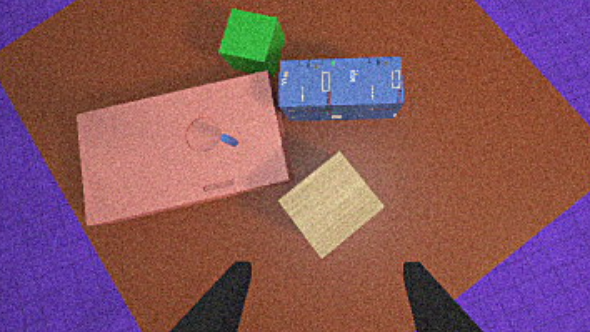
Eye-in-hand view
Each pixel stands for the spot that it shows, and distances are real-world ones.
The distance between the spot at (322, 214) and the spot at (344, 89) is 3.9 in.
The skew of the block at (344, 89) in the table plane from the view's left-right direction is 0 deg.
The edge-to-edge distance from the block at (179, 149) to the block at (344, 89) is 0.3 in.
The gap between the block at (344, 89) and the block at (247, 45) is 0.6 in.
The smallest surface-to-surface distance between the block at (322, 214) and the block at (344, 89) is 1.5 in.
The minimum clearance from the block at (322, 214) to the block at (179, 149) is 0.4 in.
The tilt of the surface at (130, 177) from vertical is 90 deg.
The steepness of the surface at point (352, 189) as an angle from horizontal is 0 deg.
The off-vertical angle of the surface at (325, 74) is 90 deg.
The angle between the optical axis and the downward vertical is 9 deg.
